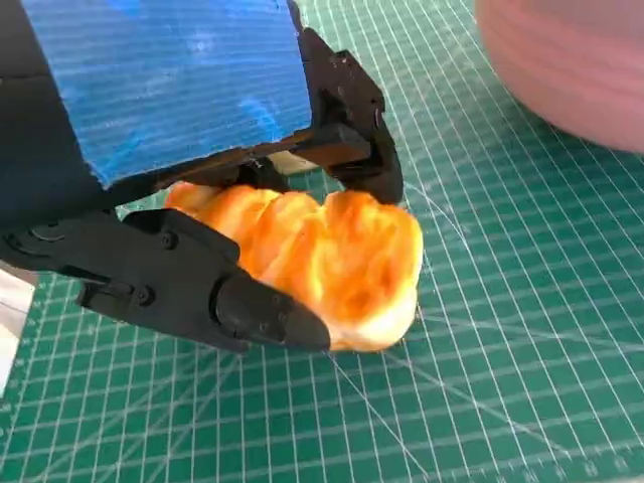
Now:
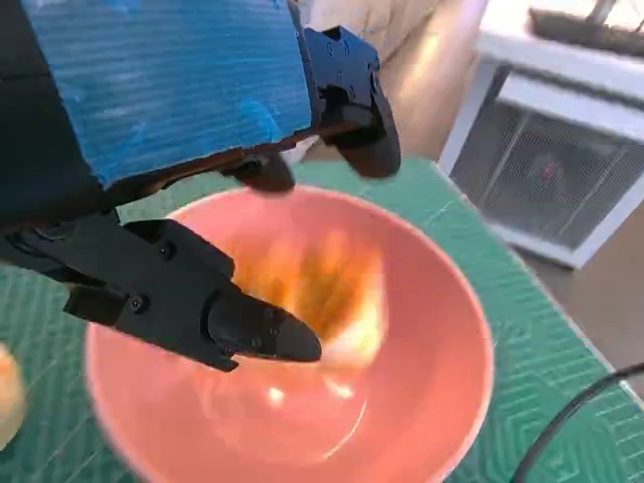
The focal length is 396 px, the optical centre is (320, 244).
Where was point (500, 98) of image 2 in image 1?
out of view
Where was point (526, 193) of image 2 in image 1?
out of view
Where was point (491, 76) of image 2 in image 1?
out of view
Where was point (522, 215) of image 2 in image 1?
out of view
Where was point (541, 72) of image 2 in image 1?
out of view
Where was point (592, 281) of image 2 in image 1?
out of view
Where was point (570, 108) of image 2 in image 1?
out of view
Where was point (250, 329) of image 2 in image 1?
on the gripper
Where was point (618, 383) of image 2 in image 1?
out of view
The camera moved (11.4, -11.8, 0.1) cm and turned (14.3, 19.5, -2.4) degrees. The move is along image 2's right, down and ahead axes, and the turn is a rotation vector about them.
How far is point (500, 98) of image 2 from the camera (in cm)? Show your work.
Match in image 1: out of view, so can't triangulate
Depth ≈ 93.9 cm
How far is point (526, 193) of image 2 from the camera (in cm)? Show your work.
Match in image 1: out of view, so can't triangulate
Depth ≈ 123.4 cm
